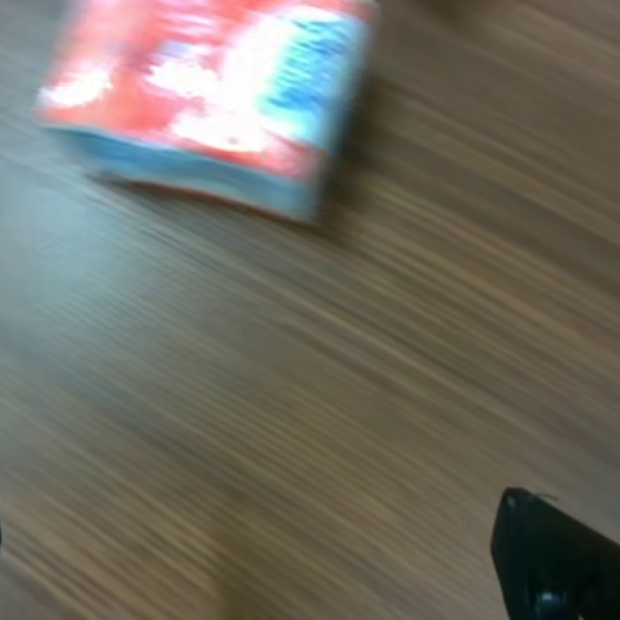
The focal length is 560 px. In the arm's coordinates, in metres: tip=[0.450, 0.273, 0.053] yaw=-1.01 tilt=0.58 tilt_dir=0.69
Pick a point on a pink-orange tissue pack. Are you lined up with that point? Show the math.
Pink-orange tissue pack: at (195, 97)
Going straight down, the gripper lands at: (264, 466)
Error right in the image: about -0.016 m
Error up in the image: about 0.093 m
Image right, in the arm's axes = (cos(yaw), sin(yaw)) = (cos(-1.01), sin(-1.01)) = (0.532, -0.847)
Image up, in the arm's axes = (-sin(yaw), cos(yaw)) = (0.847, 0.532)
Move = error right * image right + error up * image up = -0.016 * (0.532, -0.847) + 0.093 * (0.847, 0.532) = (0.070, 0.063) m
New position = tip + move = (0.450, 0.273) + (0.070, 0.063) = (0.520, 0.336) m
Distance to move = sqrt(0.070^2 + 0.063^2) = 0.094 m
Lined up (within 0.02 m)? 0.094 >= 0.02, so no
